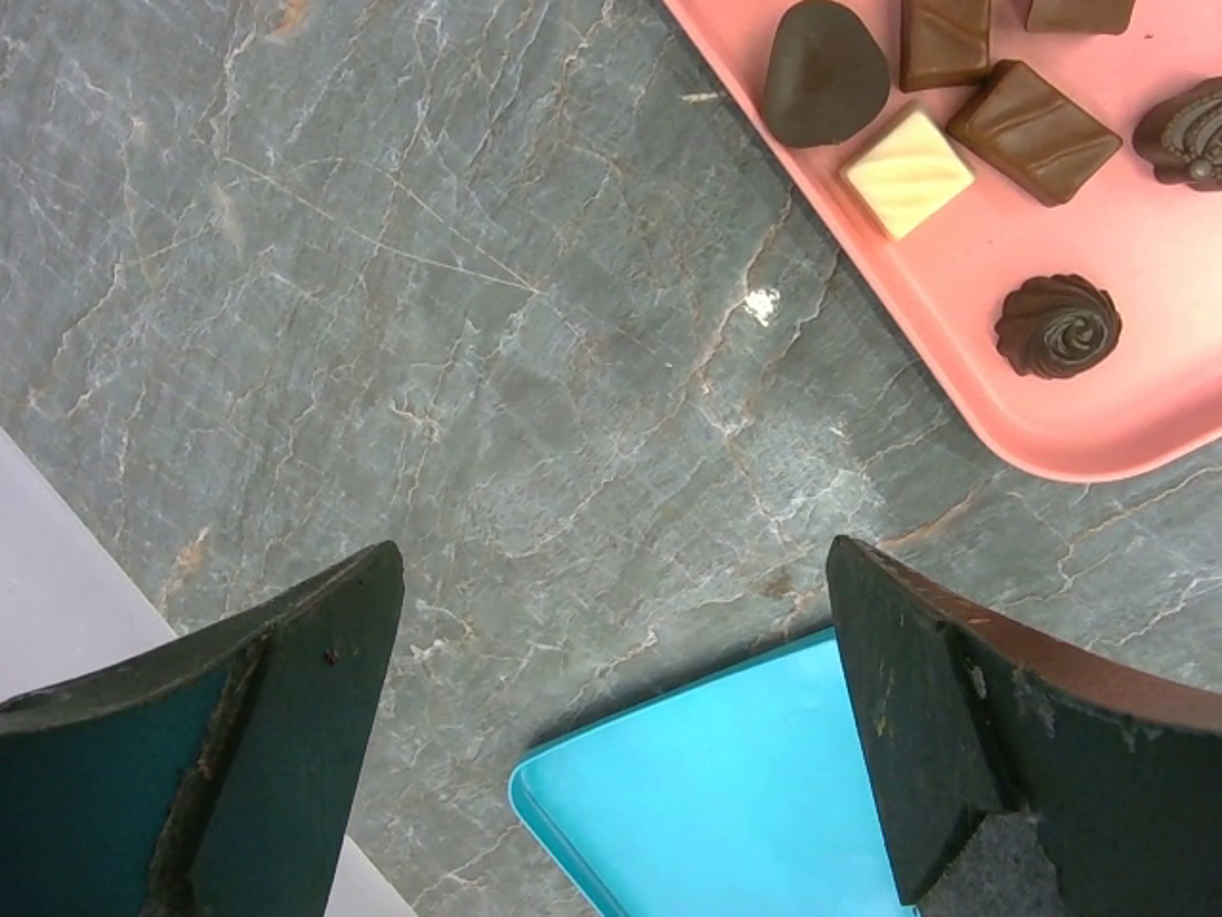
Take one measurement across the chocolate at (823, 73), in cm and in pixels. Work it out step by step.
Physical span ~ 2.9 cm
Edge pixels: (768, 73), (888, 73)
Apparent span = 888 - 768 = 120 px
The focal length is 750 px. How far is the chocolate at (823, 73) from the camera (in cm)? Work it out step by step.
Distance from the camera = focal length * physical span / apparent span = 750 * 2.9 / 120 = 18.1 cm
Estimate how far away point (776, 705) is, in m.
0.280
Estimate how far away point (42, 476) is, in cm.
36.3
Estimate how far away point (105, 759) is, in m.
0.064
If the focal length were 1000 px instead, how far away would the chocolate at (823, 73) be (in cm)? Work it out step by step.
Distance from the camera = focal length * physical span / apparent span = 1000 * 2.9 / 120 = 24.2 cm
